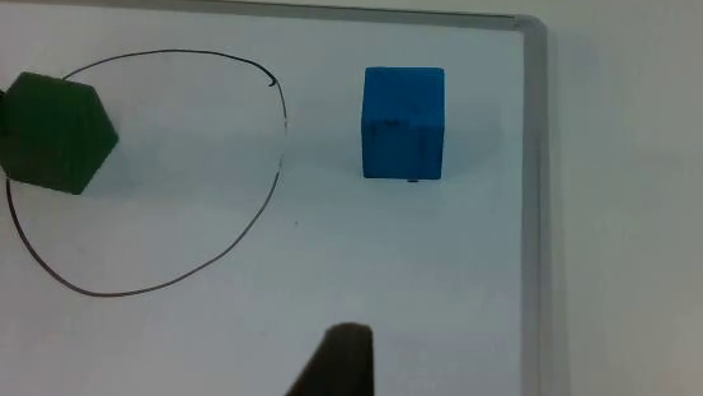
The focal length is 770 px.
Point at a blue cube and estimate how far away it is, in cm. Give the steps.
Position in the image: (403, 124)
Edges: (401, 178), (404, 67)
Apparent span = √((404 − 401)² + (178 − 67)²) = 111 px
Actual span ≈ 6.9 cm
Distance from the camera = focal length × actual span ÷ apparent span = 770 × 6.9 ÷ 111 = 47.9 cm
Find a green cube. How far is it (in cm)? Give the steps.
Position in the image: (55, 133)
Edges: (43, 187), (68, 81)
Apparent span = √((68 − 43)² + (187 − 81)²) = 109 px
Actual span ≈ 6.8 cm
Distance from the camera = focal length × actual span ÷ apparent span = 770 × 6.8 ÷ 109 = 48.0 cm
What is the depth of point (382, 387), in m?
0.40
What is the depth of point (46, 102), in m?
0.47
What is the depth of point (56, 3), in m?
0.61
